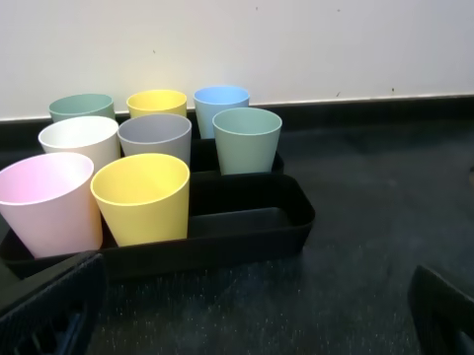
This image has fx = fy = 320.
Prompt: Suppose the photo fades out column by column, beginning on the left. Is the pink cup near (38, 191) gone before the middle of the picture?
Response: Yes

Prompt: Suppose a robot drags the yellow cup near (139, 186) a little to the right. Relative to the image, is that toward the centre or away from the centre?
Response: Toward the centre

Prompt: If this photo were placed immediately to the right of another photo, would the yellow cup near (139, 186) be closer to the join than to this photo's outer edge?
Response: Yes

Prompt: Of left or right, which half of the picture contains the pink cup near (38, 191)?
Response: Left

